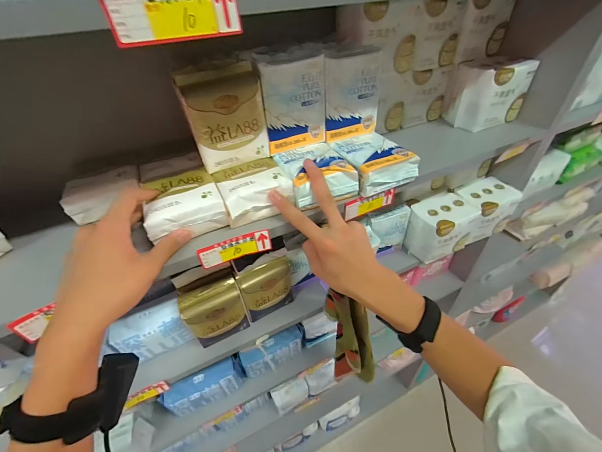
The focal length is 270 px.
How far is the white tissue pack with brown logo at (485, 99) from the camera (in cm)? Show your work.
Edges: (443, 118), (539, 61)
Real size ≈ 22.2 cm
Size in the image = √((539 - 443)² + (118 - 61)²) = 112 px
Distance from the camera = focal length · real size / size in the image = 270 · 22.2 / 112 = 53.5 cm
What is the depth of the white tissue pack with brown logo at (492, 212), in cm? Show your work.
Edges: (457, 245), (522, 193)
Real size ≈ 19.3 cm
Size in the image = √((522 - 457)² + (245 - 193)²) = 83 px
Distance from the camera = focal length · real size / size in the image = 270 · 19.3 / 83 = 62.8 cm
